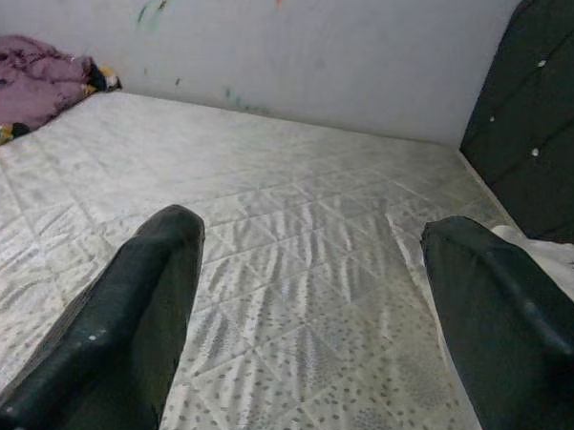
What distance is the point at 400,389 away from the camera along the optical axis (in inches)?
21.15

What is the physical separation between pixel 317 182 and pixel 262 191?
0.160 m

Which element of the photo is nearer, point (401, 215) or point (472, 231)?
point (472, 231)

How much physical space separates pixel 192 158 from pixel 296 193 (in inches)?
11.83

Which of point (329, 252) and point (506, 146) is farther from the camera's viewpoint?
point (506, 146)

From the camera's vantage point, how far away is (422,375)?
0.562 meters

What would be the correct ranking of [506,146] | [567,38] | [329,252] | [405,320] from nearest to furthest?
[405,320]
[329,252]
[567,38]
[506,146]

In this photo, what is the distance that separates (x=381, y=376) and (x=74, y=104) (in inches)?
47.78

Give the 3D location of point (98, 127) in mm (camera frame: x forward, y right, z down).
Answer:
(1123, -549, -256)

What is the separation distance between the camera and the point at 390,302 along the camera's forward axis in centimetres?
67.6

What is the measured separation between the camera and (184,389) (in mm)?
488

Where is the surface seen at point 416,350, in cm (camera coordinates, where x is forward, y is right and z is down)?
(59.9, 19.8, 20.7)

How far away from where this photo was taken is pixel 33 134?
1.029 meters

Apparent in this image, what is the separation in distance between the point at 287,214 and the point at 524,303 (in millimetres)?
802

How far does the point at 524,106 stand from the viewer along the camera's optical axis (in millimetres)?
1003

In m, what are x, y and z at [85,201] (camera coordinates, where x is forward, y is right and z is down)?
(0.800, -0.417, -0.028)

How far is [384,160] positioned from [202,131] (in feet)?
1.855

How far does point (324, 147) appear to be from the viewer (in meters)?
1.225

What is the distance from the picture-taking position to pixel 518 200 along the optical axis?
3.165ft

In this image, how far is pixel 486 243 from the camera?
80 millimetres

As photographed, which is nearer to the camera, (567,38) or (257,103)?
(567,38)

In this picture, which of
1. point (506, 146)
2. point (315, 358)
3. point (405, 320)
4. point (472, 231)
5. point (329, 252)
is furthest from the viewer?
point (506, 146)

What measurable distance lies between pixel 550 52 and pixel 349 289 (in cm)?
78.3
